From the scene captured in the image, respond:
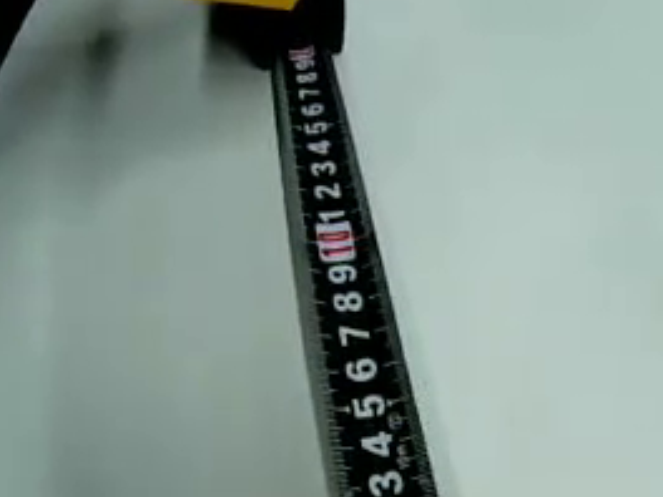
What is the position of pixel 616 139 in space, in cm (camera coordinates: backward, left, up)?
(-17.3, -10.3, 4.3)

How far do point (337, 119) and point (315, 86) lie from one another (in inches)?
0.83

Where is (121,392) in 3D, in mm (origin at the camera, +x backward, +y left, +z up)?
(-159, 69, -44)

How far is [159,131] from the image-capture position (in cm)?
21.7

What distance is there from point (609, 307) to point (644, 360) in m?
0.019

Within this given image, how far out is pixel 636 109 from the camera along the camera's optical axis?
0.179 meters

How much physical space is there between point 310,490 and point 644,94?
0.629 ft

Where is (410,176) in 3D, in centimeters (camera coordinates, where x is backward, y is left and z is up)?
(-17.9, -2.6, 2.5)

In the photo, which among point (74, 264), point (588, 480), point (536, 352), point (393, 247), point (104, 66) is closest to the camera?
point (588, 480)

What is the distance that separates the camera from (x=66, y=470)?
0.489 ft

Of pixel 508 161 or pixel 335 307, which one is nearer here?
pixel 335 307

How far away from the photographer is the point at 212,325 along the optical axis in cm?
16.5

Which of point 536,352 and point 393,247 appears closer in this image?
point 536,352

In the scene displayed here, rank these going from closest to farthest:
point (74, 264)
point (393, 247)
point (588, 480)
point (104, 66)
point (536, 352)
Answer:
point (588, 480)
point (536, 352)
point (393, 247)
point (74, 264)
point (104, 66)

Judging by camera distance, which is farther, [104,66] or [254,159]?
[104,66]

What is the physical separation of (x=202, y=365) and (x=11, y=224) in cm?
12.8

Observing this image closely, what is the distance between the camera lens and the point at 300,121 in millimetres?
186

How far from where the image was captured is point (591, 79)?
7.48 inches

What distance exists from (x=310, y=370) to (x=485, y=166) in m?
0.090

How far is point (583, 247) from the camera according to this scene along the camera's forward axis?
15.4 cm

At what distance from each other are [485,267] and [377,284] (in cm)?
3.6

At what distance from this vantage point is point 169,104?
0.742 feet

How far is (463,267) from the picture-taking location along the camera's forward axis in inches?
6.21
